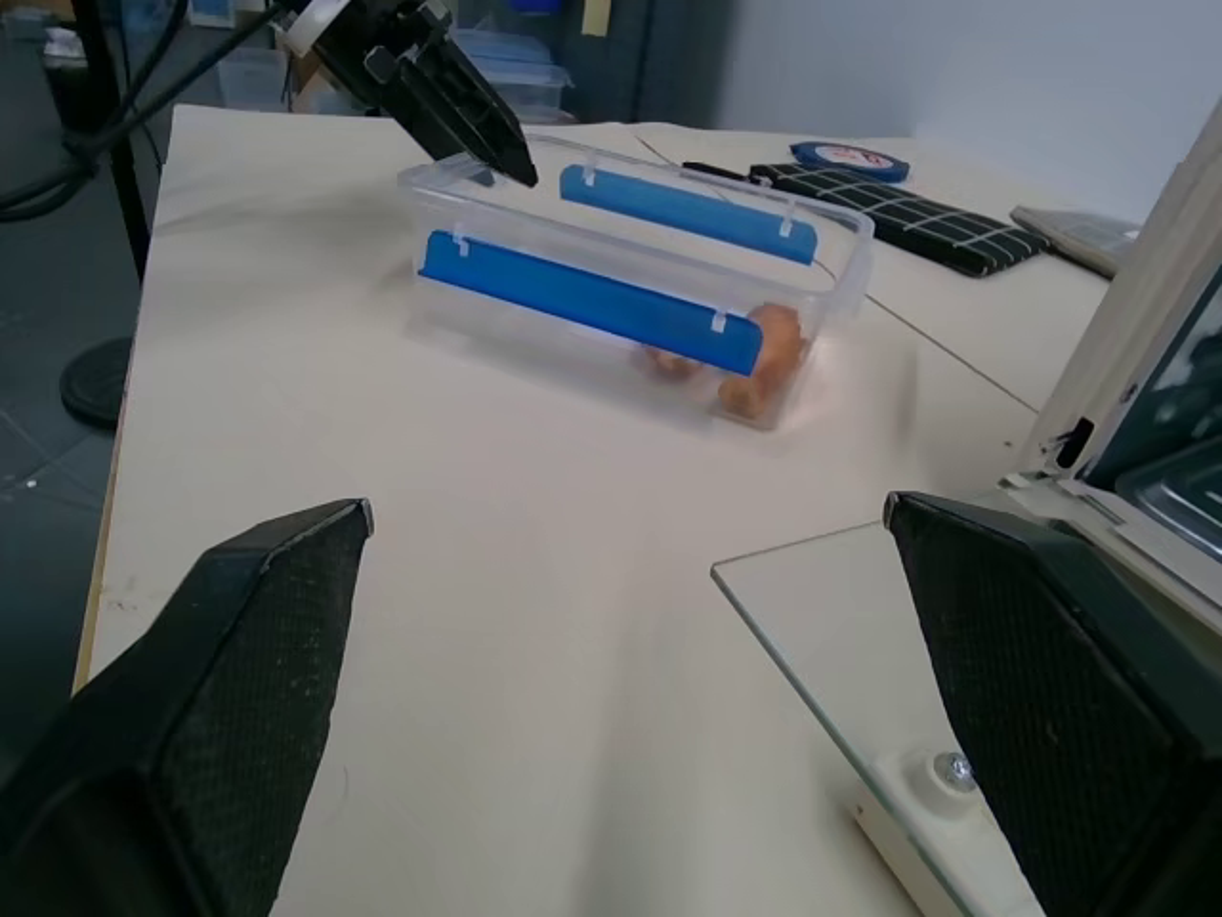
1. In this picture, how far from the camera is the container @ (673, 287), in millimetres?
304 millimetres
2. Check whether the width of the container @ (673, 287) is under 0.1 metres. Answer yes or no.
no
